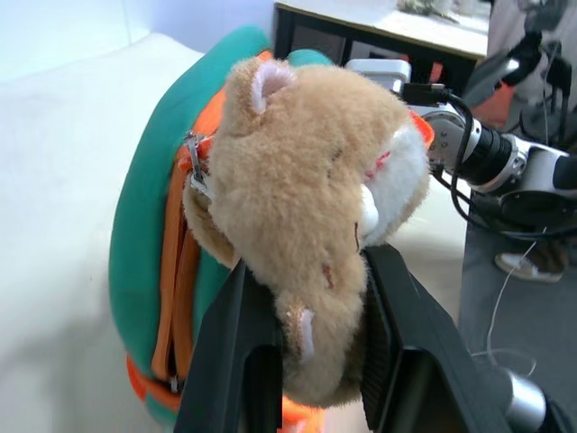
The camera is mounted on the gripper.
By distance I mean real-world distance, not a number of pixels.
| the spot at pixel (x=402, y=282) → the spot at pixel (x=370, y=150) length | 1 inch |
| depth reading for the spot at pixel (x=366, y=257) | 3 inches |
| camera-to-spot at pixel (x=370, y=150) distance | 3 inches |
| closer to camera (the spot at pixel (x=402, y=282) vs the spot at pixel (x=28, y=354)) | the spot at pixel (x=402, y=282) |
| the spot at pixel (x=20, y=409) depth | 10 inches |
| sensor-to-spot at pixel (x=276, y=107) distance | 3 inches |
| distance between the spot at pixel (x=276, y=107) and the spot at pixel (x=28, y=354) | 12 inches |
